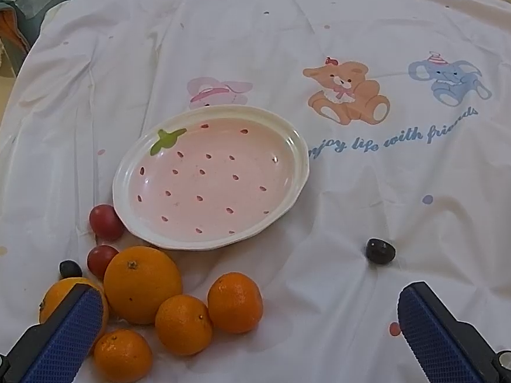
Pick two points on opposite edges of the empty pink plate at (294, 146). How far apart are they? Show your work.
True size ≈ 19.9 cm
Edge pixels: (115, 209), (306, 146)
Apparent size = √((306 - 115)² + (209 - 146)²) = 201 px
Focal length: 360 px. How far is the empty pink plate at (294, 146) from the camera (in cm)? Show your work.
Distance from the camera = focal length × true size / apparent size = 360 × 19.9 / 201 = 35.6 cm
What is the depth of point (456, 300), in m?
0.239
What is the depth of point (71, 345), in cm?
8.8
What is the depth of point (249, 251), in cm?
30.5
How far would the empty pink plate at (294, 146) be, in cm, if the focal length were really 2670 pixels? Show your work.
Distance from the camera = focal length × true size / apparent size = 2670 × 19.9 / 201 = 264.3 cm
